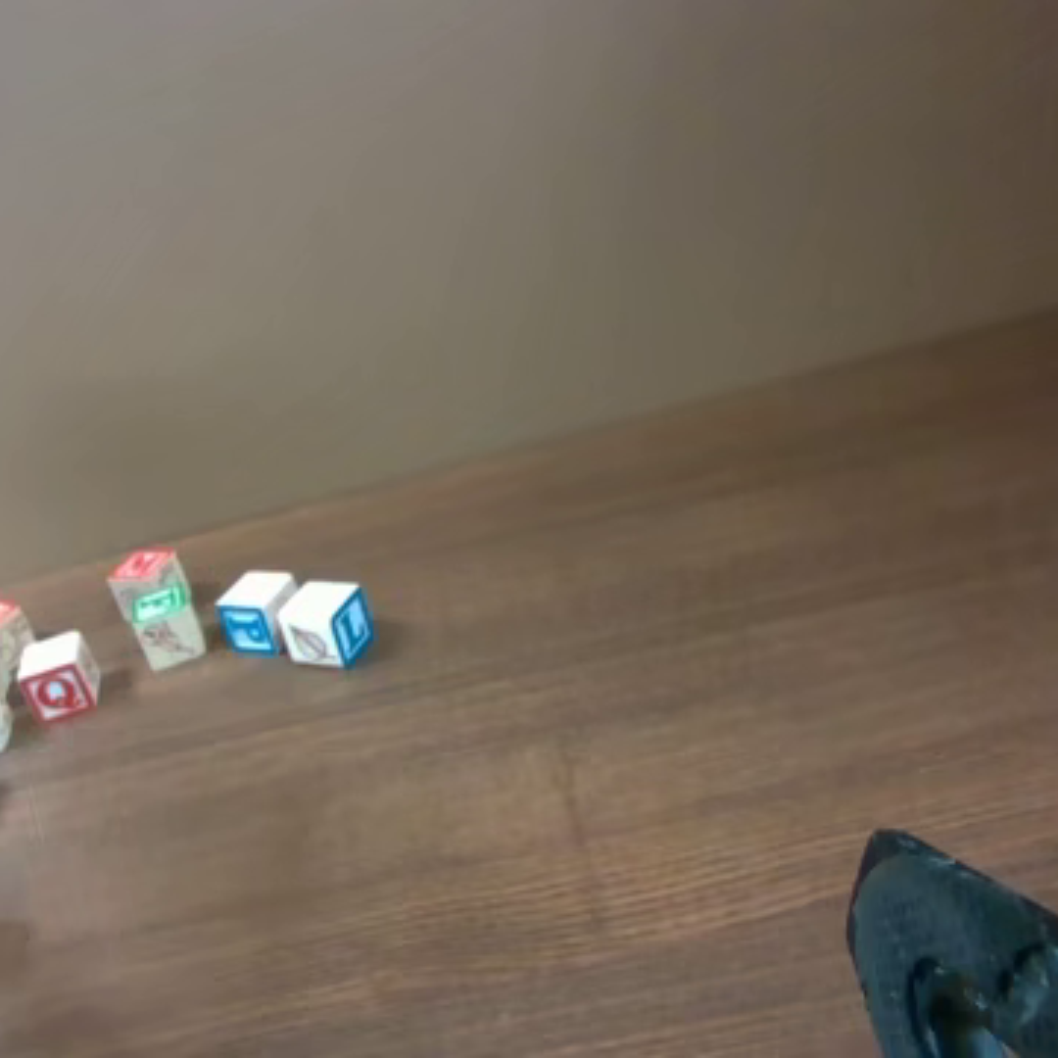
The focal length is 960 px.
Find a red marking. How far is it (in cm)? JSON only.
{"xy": [145, 562], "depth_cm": 54.1}
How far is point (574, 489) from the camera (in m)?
0.56
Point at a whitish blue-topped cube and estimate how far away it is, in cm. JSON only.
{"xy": [248, 606], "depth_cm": 47.3}
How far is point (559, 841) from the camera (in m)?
0.33
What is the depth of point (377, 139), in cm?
54.0
